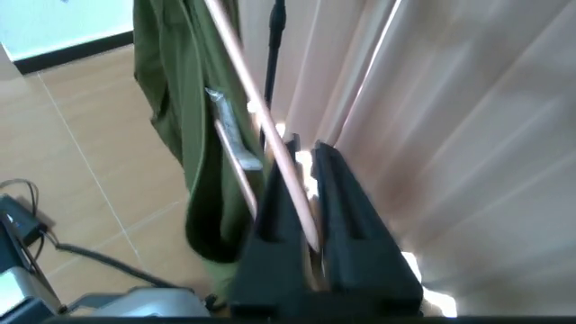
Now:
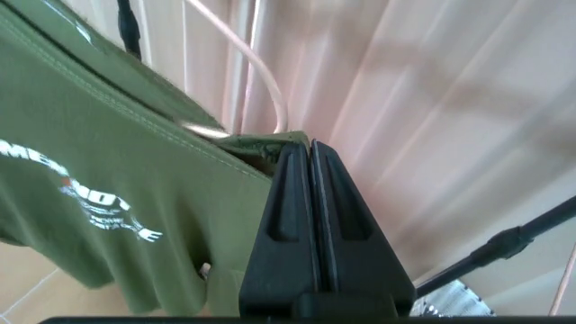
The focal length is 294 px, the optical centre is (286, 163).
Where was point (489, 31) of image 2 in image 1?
out of view
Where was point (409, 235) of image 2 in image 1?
[505, 278]
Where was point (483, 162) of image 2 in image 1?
out of view
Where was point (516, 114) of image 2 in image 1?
out of view
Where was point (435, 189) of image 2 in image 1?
[554, 238]
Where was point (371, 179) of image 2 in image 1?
[475, 207]
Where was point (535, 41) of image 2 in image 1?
out of view
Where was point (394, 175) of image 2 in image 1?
[505, 210]
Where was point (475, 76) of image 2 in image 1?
out of view
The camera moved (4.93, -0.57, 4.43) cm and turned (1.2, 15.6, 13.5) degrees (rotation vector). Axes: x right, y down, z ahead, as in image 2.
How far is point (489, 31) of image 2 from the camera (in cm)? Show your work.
Same point in image 1: out of view, so can't triangulate
Depth by eye ≈ 43.4 cm
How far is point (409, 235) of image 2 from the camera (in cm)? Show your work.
Same point in image 1: (505, 278)
Lens distortion: small
Without the rotation = (505, 278) rotated by (-1.2, -15.6, -13.5) degrees = (418, 229)
Disparity in x = 418 - 409 = 9 px, too small to triangulate
Depth by eye ≈ 81.9 cm
